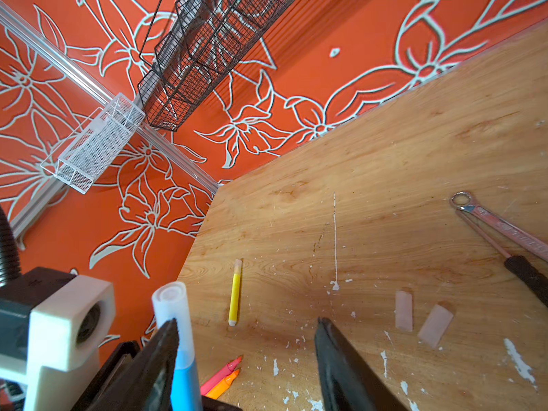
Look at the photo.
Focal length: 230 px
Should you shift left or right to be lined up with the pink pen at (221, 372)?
left
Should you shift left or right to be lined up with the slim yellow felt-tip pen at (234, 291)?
left
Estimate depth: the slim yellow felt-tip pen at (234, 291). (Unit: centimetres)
48.3
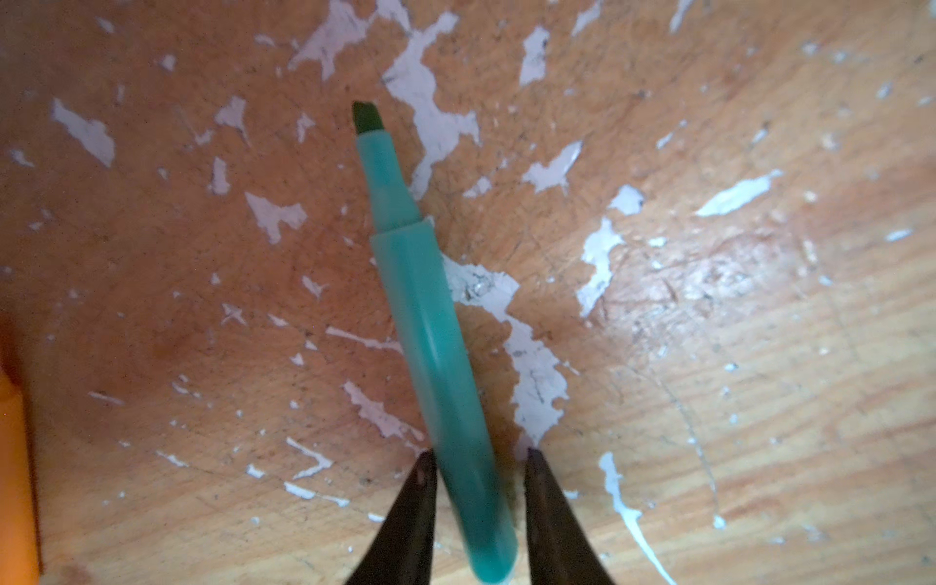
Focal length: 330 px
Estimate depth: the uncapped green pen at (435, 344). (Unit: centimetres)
7.8
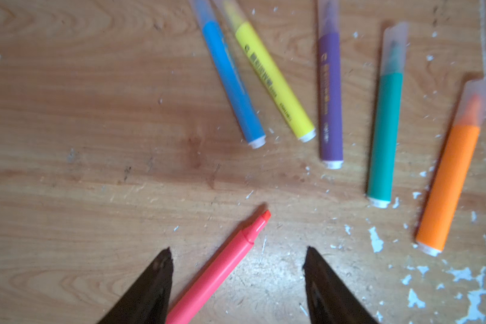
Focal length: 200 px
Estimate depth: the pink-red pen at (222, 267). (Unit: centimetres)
16.0
